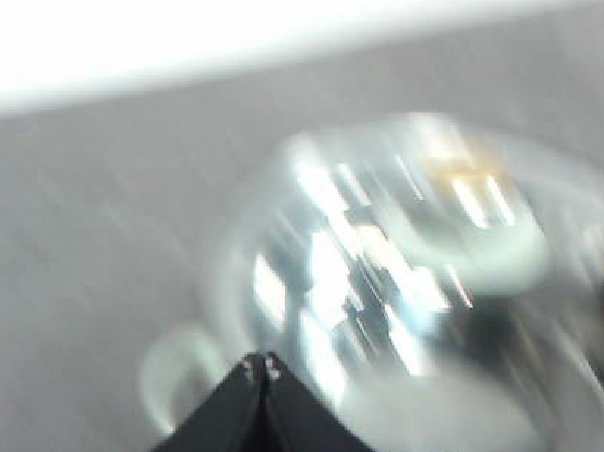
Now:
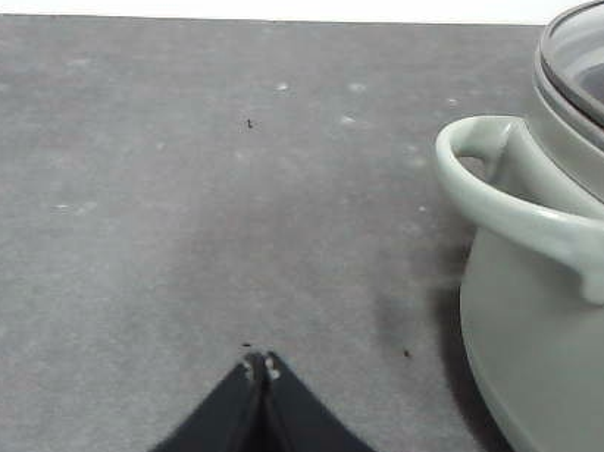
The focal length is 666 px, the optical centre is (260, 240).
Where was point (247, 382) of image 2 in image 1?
on the gripper
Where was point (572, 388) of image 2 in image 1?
out of view
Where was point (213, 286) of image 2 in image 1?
[2, 431]
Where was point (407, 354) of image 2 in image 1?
hidden
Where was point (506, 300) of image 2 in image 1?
hidden
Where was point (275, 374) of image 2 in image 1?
on the gripper
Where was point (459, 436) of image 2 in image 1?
out of view
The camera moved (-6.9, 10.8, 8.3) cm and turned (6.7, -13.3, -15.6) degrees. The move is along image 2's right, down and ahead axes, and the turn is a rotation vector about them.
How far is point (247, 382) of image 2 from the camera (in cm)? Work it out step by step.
In image 1: it moves with the camera, so can't triangulate
Estimated depth ≈ 11.4 cm
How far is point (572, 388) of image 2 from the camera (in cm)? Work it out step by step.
In image 1: out of view, so can't triangulate
Estimated depth ≈ 20.3 cm
